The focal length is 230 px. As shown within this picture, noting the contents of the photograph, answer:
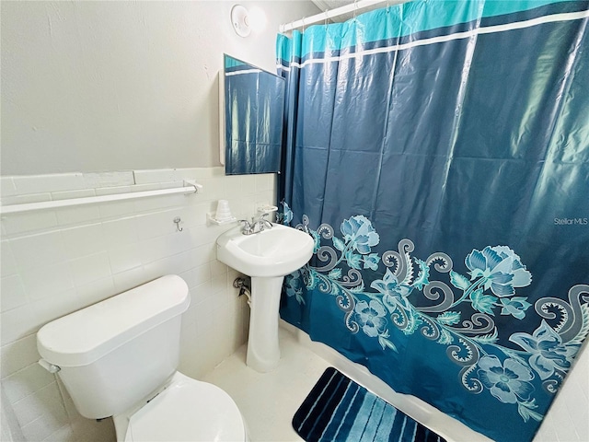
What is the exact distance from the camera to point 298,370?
4.99ft

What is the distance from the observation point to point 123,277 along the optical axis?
0.92 metres

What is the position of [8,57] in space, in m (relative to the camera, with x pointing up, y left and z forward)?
(0.42, 0.73, 0.60)

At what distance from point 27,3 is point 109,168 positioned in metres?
0.44

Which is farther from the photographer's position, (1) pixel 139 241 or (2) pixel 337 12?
(2) pixel 337 12

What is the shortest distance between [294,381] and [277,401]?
0.15 m

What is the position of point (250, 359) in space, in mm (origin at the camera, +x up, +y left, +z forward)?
(-879, 277, 1489)

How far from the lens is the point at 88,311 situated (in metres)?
0.79

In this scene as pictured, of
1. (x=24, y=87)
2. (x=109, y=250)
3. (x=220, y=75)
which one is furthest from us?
(x=220, y=75)

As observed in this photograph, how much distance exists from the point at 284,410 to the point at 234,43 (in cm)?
189

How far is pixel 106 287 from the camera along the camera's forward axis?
0.88m

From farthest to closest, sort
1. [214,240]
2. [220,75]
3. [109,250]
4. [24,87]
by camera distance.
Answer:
1. [214,240]
2. [220,75]
3. [109,250]
4. [24,87]

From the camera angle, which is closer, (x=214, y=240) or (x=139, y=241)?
(x=139, y=241)

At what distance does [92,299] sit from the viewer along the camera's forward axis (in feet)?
2.78

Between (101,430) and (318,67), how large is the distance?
1.94 metres

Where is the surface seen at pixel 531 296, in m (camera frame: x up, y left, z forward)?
(-0.29, -0.93, 0.92)

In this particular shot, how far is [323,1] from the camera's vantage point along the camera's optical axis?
1.40m

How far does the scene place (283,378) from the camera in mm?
1470

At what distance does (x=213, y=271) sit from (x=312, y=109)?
1.05m

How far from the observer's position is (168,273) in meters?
1.07

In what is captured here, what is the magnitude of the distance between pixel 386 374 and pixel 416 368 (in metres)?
0.18

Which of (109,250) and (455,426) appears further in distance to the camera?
(455,426)

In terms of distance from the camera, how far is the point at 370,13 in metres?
1.06
